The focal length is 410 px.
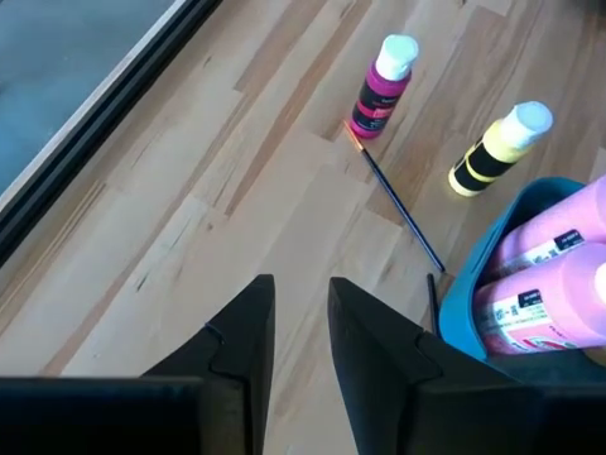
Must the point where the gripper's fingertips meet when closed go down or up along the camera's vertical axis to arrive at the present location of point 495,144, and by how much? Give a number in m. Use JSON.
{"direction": "up", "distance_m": 0.081}

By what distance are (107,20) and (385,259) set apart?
1608 mm

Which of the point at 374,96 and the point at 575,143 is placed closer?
the point at 374,96

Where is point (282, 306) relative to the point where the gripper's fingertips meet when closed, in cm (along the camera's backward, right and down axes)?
(-21.8, -1.7, 4.3)

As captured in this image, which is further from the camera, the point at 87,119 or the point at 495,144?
the point at 87,119

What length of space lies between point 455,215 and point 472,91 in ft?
0.46

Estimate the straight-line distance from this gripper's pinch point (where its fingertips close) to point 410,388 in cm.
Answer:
5.2

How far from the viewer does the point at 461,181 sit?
36.8 centimetres

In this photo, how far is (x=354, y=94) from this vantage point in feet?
1.34

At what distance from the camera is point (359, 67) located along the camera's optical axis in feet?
1.39

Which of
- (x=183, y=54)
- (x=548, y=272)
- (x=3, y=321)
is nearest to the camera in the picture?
(x=548, y=272)

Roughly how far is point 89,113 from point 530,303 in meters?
0.37

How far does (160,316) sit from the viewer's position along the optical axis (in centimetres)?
31.3

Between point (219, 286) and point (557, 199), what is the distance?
26.2cm

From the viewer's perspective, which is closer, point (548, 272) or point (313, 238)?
point (548, 272)

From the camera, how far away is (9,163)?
4.062ft

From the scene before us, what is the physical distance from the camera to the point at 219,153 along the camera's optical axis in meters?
0.37

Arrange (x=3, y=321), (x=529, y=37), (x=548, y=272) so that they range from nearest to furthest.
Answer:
(x=548, y=272) < (x=3, y=321) < (x=529, y=37)

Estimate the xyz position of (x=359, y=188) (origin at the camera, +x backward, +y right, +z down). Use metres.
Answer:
(-0.373, 0.049, -0.034)

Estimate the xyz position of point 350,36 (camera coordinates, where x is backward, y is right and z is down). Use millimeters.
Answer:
(-436, 49, -201)

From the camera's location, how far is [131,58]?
14.87 inches

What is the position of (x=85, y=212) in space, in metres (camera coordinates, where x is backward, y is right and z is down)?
(-0.335, -0.187, -0.013)

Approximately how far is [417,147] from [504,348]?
19.6cm

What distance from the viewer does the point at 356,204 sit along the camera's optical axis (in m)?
0.37

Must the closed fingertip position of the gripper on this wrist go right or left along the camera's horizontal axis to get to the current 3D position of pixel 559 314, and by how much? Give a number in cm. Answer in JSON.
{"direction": "right", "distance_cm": 13.0}

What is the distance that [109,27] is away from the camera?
1471mm

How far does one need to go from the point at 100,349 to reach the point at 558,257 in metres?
0.31
